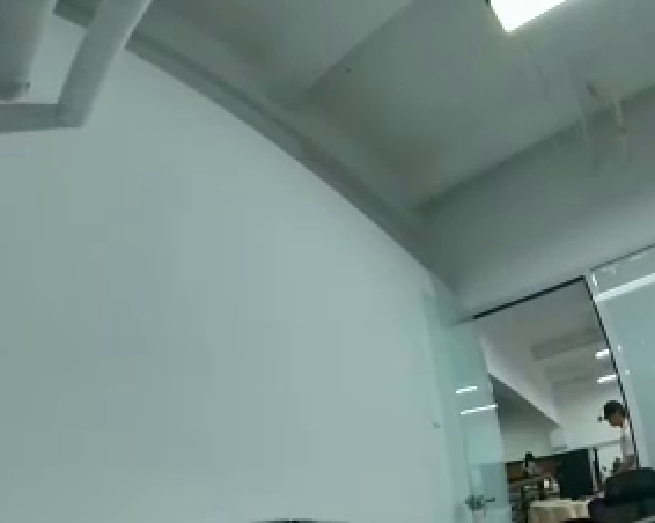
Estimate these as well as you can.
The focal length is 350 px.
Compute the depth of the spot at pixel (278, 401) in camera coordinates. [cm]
88.5 cm
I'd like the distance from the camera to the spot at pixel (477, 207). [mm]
2926 mm
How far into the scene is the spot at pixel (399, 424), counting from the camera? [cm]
129.8 cm
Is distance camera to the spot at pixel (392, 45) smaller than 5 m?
Yes
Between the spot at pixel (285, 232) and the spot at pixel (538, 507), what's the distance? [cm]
332.5 cm
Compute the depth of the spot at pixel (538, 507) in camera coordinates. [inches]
96.8 in
